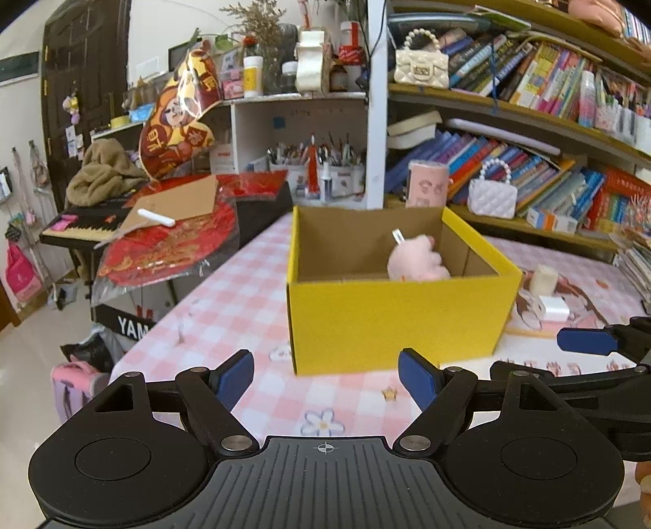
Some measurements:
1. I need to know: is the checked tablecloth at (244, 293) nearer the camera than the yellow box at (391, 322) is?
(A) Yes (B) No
(B)
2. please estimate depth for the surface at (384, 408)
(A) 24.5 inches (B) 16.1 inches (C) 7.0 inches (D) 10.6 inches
(D)
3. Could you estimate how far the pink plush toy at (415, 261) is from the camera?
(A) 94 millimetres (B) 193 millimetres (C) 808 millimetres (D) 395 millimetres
(D)
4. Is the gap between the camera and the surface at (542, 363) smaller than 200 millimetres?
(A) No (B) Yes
(A)
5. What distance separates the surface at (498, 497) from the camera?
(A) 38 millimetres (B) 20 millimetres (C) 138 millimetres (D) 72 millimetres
(A)
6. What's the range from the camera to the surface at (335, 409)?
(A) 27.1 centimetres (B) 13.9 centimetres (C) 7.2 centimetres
(A)
